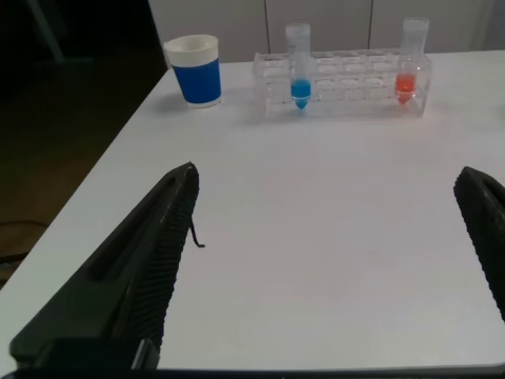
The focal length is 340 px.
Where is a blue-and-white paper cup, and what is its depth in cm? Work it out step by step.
Location: (192, 51)
Opposite edges: (189, 36), (195, 106)
Apparent span = sqrt((195 - 189)**2 + (106 - 36)**2) = 70 px
True span ~ 10.5 cm
Depth = focal length * true span / apparent span = 340 * 10.5 / 70 = 51.0 cm
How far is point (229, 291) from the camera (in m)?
0.285
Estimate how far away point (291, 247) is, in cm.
31.6
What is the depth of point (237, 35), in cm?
128.8
